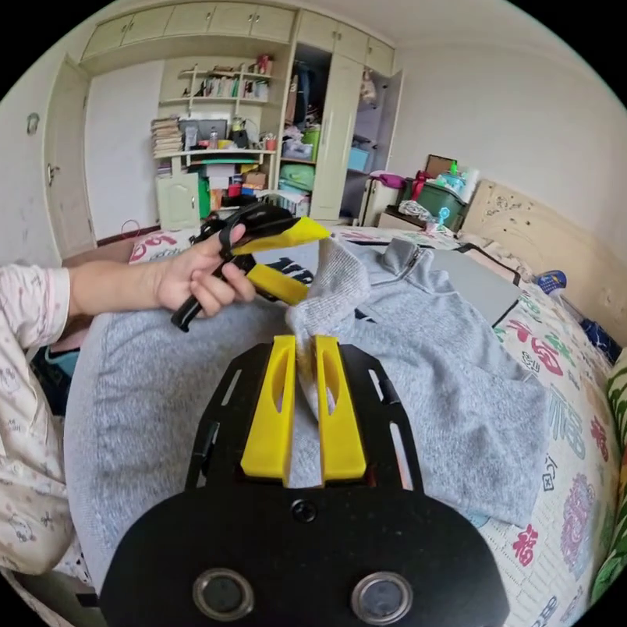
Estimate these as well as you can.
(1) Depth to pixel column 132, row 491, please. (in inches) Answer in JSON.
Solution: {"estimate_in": 4.5}
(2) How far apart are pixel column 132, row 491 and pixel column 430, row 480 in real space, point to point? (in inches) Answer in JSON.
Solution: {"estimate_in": 11.9}
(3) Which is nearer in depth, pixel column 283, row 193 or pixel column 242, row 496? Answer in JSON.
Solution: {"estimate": "pixel column 242, row 496"}
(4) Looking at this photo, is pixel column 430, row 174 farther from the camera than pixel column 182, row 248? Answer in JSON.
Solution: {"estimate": true}
